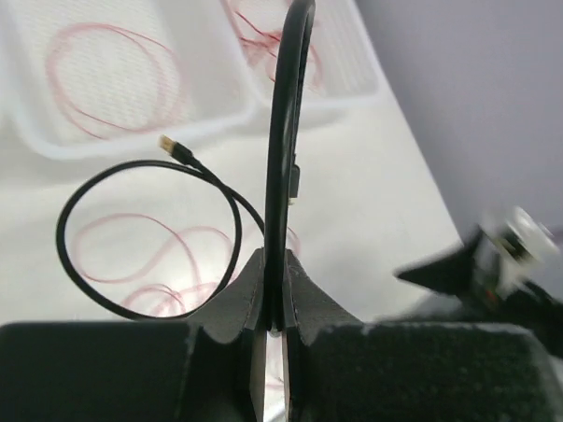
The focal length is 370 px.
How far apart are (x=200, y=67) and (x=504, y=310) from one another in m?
0.482

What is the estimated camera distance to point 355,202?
0.650 m

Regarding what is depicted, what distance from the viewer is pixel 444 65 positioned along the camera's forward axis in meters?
0.746

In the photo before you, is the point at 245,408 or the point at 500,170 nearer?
the point at 245,408

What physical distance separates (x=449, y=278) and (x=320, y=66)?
1.458 ft

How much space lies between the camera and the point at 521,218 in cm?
32.6

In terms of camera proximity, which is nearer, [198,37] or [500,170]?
[198,37]

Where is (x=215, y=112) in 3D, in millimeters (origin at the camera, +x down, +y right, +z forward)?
(-149, -101, 556)

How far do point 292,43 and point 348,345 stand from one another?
89 mm

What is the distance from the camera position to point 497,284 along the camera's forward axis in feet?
1.119

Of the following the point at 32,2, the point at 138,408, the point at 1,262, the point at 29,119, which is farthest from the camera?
the point at 32,2

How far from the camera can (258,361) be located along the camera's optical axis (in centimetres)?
8.4

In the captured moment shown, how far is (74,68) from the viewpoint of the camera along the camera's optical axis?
0.474 metres

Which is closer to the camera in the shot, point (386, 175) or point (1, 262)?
point (1, 262)

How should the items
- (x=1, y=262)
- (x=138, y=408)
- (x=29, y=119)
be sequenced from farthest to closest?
(x=1, y=262) → (x=29, y=119) → (x=138, y=408)

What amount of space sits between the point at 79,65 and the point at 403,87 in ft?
2.134

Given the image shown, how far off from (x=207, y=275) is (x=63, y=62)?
0.336 meters

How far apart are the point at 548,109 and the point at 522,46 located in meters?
0.119

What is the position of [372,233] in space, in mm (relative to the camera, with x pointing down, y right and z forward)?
(41, 162, 649)

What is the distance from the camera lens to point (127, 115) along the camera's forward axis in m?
0.492

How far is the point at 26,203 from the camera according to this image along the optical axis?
0.412 m

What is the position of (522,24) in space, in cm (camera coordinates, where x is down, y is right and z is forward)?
(-31.8, 41.1, 62.4)

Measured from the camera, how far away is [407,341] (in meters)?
0.033
